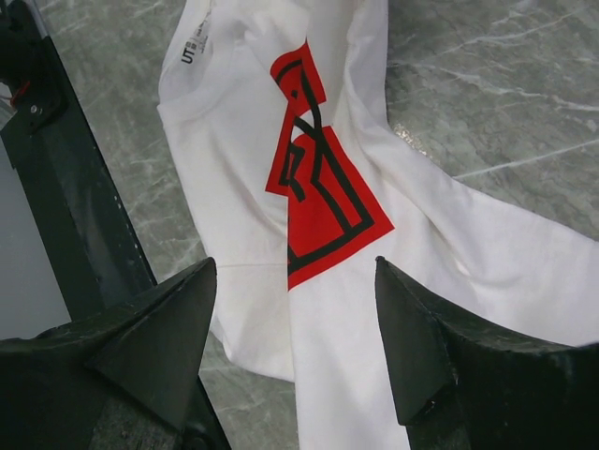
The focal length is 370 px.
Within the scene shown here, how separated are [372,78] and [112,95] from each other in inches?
12.70

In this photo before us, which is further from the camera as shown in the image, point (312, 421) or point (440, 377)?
point (312, 421)

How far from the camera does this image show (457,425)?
0.07 m

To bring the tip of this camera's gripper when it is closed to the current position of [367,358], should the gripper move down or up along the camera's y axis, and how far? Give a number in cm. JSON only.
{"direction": "down", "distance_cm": 7.5}

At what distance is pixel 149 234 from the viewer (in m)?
0.39

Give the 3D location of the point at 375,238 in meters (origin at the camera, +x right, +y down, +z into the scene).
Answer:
(0.051, 0.011, 0.270)

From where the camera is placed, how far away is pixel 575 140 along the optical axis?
0.26 metres

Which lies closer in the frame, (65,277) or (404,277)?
(404,277)

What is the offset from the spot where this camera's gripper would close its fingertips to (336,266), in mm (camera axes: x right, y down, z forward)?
(27, 13, 122)

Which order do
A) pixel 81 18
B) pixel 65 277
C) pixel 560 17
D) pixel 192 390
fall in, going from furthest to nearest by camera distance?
pixel 81 18
pixel 65 277
pixel 560 17
pixel 192 390

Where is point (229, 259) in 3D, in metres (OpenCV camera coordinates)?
(-0.067, 0.031, 0.321)

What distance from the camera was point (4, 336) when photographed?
0.45 meters

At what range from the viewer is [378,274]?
13.8 centimetres

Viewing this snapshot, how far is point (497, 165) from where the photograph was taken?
279mm

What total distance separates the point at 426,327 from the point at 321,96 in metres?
0.25

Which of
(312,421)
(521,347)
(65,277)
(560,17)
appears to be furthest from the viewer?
(65,277)

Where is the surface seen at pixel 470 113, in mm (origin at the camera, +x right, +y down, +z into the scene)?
(130, -87, 290)

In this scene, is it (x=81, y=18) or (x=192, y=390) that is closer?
(x=192, y=390)

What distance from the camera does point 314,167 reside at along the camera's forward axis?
0.964 ft

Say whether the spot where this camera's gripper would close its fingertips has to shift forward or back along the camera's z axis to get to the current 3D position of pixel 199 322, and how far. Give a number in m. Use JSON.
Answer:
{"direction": "back", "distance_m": 0.023}

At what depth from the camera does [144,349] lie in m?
0.09

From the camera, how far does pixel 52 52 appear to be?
468 mm

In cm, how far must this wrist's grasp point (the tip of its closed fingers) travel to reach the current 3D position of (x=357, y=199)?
14.3

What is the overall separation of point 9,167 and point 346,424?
0.52m

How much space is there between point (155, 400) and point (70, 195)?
0.42 m

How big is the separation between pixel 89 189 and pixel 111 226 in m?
0.06

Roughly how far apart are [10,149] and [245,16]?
36.1 cm
